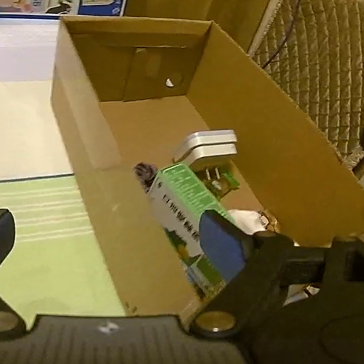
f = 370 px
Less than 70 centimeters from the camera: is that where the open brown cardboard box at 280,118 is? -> Yes
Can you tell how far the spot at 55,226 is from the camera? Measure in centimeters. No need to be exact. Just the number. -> 35
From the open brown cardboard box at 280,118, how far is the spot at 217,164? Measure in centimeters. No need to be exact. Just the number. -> 9
